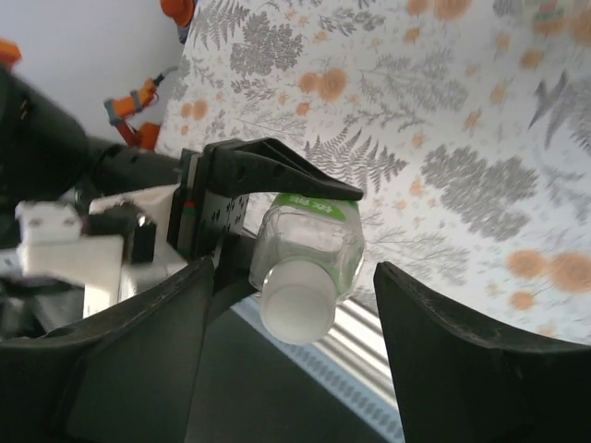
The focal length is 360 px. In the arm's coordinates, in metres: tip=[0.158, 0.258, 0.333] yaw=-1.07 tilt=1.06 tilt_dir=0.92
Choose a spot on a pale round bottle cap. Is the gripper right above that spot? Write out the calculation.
Pale round bottle cap: at (298, 294)
Spot straight below the gripper: (299, 266)
Offset right in the image ≈ 0.004 m
Offset up in the image ≈ -0.011 m
Image right, in the arm's axes = (cos(yaw), sin(yaw)) = (cos(-1.07), sin(-1.07)) = (0.480, -0.877)
Image up, in the arm's axes = (-sin(yaw), cos(yaw)) = (0.877, 0.480)
Move = offset right · image right + offset up · image up = 0.004 · (0.480, -0.877) + (-0.011) · (0.877, 0.480) = (-0.008, -0.009) m
New position = tip + move = (0.158, 0.258) + (-0.008, -0.009) = (0.150, 0.249) m
Distance to move = √((-0.008)² + (-0.009)²) = 0.012 m
Lined up (within 0.02 m)? 0.012 < 0.02, so yes
